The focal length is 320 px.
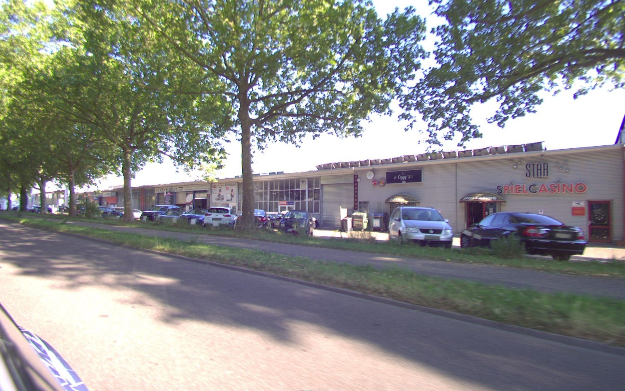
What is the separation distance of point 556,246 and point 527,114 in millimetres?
4678

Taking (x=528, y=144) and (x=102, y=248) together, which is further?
(x=528, y=144)

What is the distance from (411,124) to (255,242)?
753 cm

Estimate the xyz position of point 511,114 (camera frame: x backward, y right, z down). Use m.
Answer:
(-11.72, 7.34, -2.81)

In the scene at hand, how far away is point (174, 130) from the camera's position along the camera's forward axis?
30504 mm

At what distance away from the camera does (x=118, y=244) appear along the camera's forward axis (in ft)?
43.4

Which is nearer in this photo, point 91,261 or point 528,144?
point 91,261

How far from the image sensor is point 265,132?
20.6 meters

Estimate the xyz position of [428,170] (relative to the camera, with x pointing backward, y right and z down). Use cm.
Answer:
(-2424, 900, -171)

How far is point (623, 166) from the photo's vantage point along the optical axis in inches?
681

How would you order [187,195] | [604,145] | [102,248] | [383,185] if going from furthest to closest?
[187,195] > [383,185] > [604,145] > [102,248]

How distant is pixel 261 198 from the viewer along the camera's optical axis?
39405mm

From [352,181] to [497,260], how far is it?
65.8ft

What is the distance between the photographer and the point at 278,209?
114 ft

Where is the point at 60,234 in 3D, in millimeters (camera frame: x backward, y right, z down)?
(-19139, -14597, 2295)

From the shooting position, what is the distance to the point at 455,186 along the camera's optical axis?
2289 centimetres

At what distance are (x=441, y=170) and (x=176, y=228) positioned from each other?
60.9 ft

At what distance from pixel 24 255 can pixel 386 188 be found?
22343 mm

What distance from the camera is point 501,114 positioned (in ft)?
38.4

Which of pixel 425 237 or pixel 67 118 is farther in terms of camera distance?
pixel 67 118

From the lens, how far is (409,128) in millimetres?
12322

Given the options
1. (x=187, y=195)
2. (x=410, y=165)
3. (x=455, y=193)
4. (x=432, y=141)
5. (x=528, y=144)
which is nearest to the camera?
(x=432, y=141)

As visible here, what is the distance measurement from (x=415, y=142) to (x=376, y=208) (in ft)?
49.7
